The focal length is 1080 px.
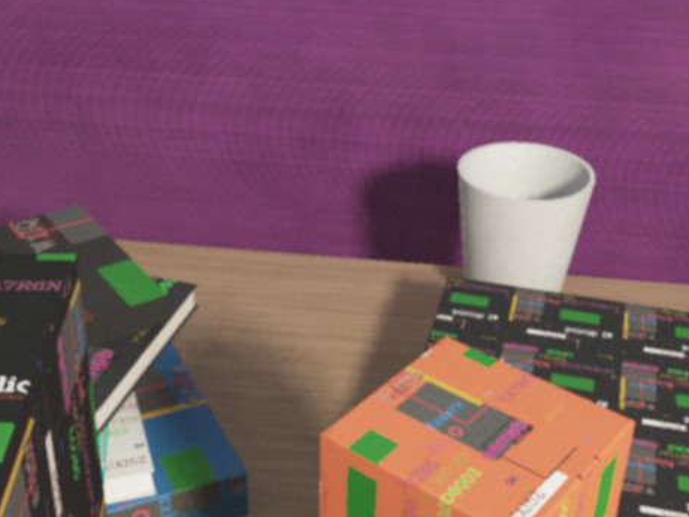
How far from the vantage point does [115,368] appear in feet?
1.738

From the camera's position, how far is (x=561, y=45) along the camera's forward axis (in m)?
0.848

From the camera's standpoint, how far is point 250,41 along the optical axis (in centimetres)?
87.5

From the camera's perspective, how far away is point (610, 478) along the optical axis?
0.320 metres

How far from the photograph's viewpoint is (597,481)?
310 mm

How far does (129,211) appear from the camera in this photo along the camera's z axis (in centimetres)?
97.0

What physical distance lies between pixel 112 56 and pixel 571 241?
1.393 ft

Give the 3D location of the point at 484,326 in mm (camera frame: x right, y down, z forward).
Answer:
(80, 39, 617)

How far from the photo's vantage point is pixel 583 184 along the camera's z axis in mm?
698

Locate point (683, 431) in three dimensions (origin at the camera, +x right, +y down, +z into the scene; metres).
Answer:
(0.169, 0.086, 0.542)

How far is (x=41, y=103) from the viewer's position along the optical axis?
92.5cm

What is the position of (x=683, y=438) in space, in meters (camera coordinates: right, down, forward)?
(0.167, 0.089, 0.537)

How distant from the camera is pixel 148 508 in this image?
1.731 feet
